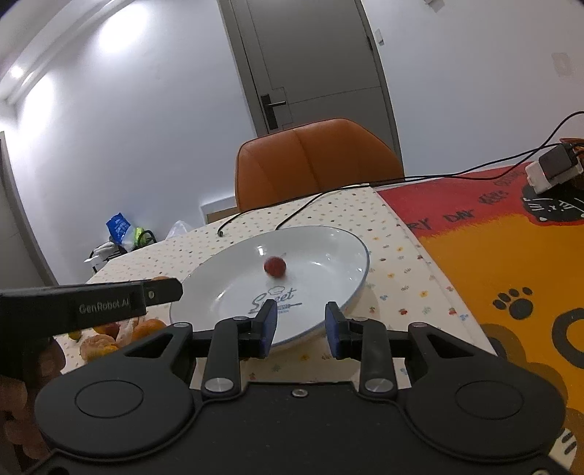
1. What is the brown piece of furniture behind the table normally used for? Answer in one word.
Sitting
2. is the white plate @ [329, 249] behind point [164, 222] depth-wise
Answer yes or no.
no
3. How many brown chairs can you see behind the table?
Just one
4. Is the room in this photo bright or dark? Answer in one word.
Bright
